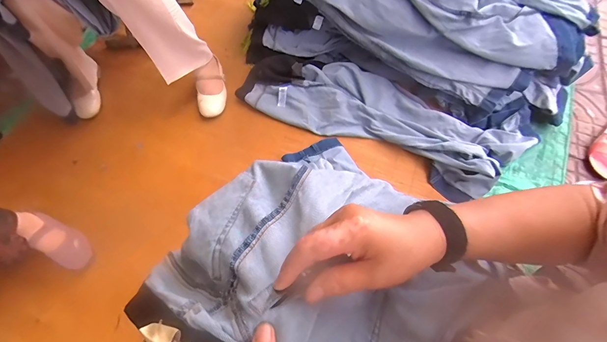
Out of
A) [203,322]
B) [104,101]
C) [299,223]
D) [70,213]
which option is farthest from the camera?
[104,101]

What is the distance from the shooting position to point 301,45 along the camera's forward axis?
103.5cm

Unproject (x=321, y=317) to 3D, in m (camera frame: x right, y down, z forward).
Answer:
(0.017, 0.142, 0.297)

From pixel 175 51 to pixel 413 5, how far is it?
674 millimetres

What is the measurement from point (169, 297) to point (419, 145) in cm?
81.1

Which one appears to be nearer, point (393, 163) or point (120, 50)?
point (393, 163)

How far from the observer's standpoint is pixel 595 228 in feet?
0.960

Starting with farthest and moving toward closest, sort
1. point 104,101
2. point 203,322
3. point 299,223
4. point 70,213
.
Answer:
point 104,101 > point 70,213 > point 299,223 > point 203,322

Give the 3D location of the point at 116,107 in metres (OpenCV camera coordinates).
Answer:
(-0.617, -0.208, 1.012)

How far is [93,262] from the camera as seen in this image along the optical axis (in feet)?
2.734

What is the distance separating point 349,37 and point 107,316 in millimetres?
1034

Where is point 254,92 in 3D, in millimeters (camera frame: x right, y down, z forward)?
(-164, -260, 1016)

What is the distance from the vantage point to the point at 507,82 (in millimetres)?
897

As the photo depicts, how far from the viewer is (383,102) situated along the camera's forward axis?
1016 millimetres

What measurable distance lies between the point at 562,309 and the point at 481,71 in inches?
33.39

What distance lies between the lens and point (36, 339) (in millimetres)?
744

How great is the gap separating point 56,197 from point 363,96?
38.68 inches

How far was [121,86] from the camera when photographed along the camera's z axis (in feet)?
3.418

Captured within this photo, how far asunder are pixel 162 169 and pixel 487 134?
0.971 m

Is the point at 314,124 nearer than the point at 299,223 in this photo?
No

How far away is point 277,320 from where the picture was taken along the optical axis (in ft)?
0.840

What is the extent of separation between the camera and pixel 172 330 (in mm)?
253

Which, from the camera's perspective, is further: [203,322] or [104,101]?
[104,101]
